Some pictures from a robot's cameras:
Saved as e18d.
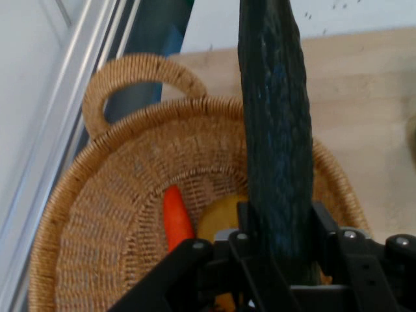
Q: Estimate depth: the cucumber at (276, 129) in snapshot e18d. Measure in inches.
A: Estimated at 6.0 inches.
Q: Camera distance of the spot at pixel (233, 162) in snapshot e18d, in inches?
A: 14.3 inches from the camera.
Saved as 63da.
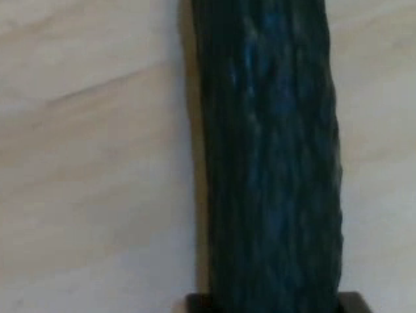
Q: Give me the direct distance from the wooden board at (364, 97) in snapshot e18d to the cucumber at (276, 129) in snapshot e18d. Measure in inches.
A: About 9.3 inches, straight-line.
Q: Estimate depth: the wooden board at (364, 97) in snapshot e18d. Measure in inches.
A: I'd say 14.0 inches.
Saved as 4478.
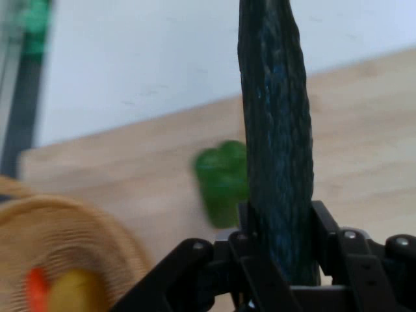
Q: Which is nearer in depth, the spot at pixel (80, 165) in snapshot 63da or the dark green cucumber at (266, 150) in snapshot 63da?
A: It looks like the dark green cucumber at (266, 150) in snapshot 63da is nearer.
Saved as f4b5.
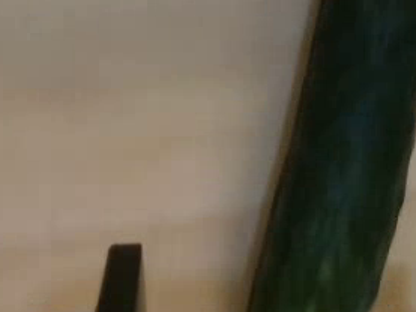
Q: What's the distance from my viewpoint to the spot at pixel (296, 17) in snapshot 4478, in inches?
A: Maybe 18.3 inches.
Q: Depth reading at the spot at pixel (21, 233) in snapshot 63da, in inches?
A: Around 8.4 inches.
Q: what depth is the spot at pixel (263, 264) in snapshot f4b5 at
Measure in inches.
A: Looks like 11.4 inches.
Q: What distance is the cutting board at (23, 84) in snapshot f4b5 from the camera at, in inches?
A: Looks like 12.3 inches.
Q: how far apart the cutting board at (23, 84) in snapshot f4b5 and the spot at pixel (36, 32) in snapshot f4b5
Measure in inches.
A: roughly 0.8 inches
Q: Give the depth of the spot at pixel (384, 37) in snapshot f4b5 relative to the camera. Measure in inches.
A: About 11.2 inches from the camera.
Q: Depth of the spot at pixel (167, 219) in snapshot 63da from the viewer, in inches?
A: Looks like 8.5 inches.
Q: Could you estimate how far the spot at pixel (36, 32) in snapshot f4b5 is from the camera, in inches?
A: Somewhere near 12.4 inches.
